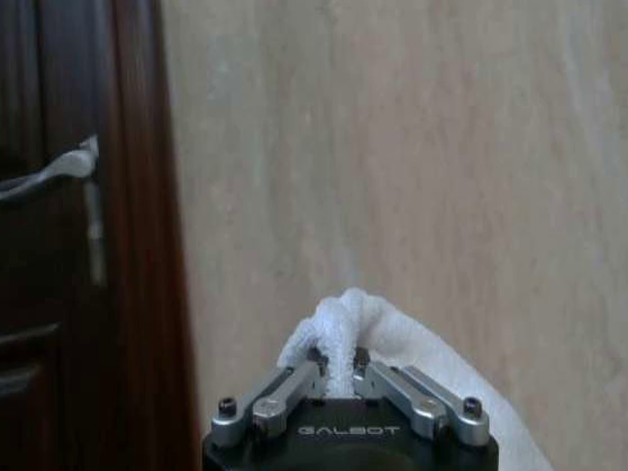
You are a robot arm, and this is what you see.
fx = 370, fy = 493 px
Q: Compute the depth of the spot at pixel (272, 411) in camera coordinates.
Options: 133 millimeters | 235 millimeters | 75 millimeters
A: 133 millimeters
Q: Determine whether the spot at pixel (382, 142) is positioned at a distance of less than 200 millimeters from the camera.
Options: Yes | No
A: No
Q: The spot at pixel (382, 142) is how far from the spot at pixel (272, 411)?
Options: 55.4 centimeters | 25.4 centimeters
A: 25.4 centimeters
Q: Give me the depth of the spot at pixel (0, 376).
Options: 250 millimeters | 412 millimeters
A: 412 millimeters
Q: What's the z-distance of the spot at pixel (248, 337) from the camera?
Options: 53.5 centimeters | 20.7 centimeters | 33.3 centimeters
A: 33.3 centimeters
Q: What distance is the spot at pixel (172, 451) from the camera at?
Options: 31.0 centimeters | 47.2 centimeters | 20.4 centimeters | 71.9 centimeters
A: 31.0 centimeters
